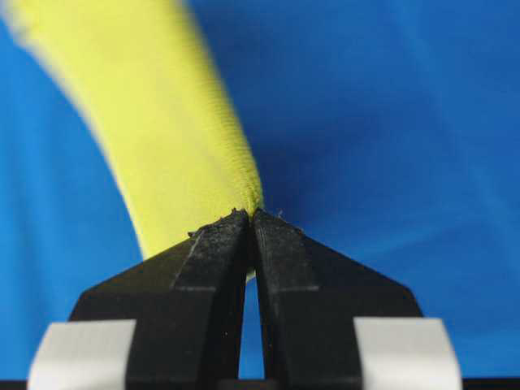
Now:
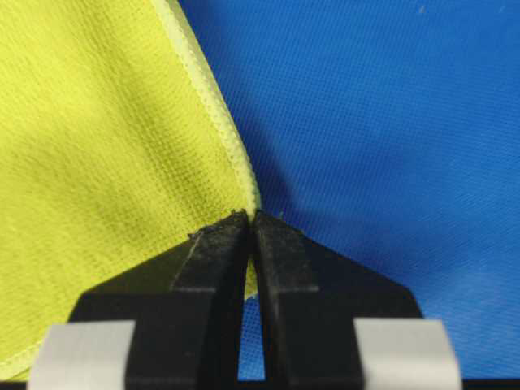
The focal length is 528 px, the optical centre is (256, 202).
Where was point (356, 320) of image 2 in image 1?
on the gripper
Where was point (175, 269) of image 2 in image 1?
on the gripper
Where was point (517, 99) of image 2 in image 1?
out of view
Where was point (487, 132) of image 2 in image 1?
out of view
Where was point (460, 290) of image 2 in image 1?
out of view
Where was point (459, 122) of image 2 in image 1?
out of view
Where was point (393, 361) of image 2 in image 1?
on the gripper
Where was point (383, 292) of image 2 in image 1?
on the gripper
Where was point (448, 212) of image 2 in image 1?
out of view
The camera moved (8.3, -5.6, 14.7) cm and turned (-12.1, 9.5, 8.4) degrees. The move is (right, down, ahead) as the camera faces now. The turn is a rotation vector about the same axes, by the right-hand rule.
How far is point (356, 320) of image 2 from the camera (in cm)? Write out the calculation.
Same point in image 1: it moves with the camera, so can't triangulate
Depth by eye ≈ 8.0 cm
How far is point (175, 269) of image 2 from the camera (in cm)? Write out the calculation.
Same point in image 1: it moves with the camera, so can't triangulate
Depth by eye ≈ 9.8 cm
